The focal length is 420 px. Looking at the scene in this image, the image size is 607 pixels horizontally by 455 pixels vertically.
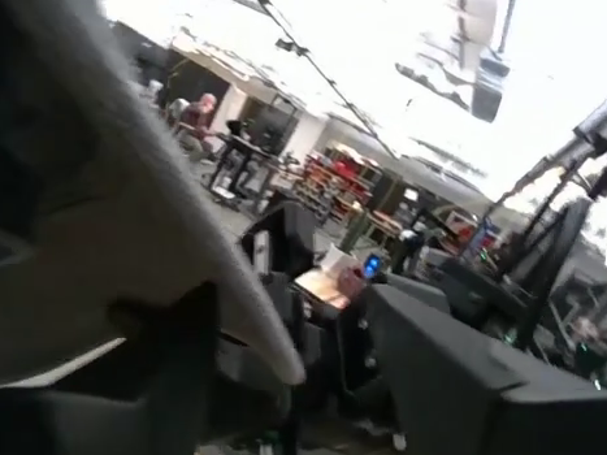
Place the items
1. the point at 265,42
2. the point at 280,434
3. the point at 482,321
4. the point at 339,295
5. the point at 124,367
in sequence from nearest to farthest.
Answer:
1. the point at 124,367
2. the point at 280,434
3. the point at 482,321
4. the point at 339,295
5. the point at 265,42

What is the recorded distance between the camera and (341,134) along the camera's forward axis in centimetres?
455.8

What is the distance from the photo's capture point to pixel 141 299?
12.0cm

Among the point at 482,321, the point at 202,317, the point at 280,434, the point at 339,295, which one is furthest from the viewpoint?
the point at 339,295

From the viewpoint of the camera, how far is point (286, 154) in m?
4.54

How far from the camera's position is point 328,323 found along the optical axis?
0.739 ft

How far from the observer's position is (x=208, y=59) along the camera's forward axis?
4.29 metres

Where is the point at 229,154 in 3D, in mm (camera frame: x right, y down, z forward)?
(-798, -782, 4454)

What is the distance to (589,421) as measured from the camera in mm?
48

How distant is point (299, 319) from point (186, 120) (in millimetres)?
4418

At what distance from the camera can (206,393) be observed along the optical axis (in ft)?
0.28

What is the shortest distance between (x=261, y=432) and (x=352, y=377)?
53mm

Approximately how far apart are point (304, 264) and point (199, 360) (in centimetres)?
17.3

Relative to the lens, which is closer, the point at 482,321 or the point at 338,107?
the point at 482,321

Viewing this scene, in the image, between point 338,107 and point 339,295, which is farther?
point 338,107

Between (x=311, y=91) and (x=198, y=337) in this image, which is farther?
(x=311, y=91)

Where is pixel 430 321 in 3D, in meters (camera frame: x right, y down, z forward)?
(0.025, 0.019, 0.085)

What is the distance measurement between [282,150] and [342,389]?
174.92 inches

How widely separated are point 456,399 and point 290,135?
15.024 feet

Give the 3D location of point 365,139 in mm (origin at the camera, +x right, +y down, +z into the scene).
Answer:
(648, -928, 4551)

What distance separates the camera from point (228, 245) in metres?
0.10

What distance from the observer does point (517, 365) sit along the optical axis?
69mm

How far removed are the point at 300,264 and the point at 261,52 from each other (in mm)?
4407
